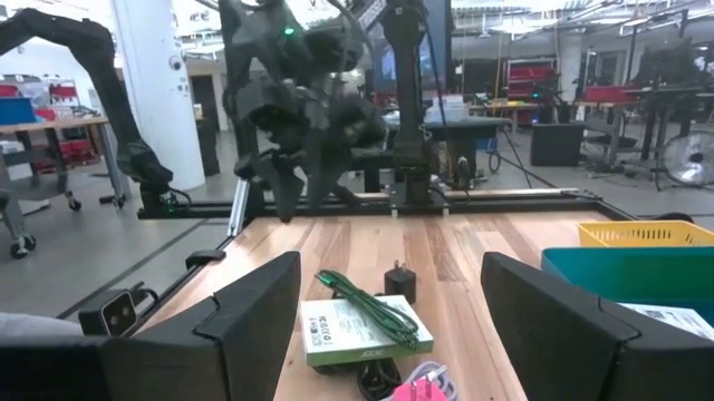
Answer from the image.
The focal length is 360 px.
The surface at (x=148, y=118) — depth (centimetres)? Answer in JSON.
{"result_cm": 314.6}
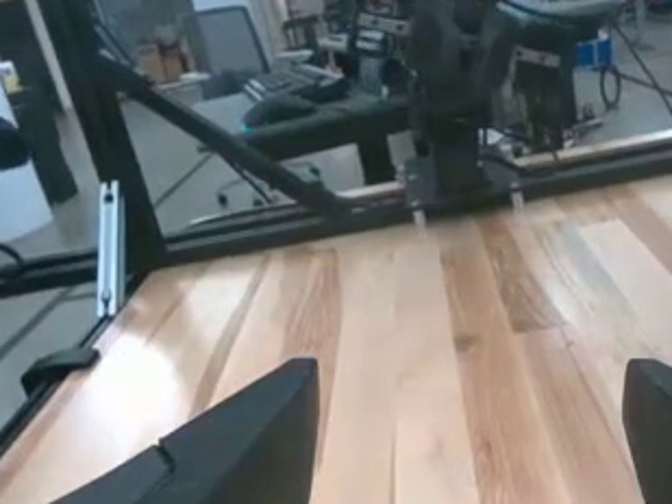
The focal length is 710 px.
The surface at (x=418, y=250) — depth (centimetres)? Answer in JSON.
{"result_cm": 69.5}
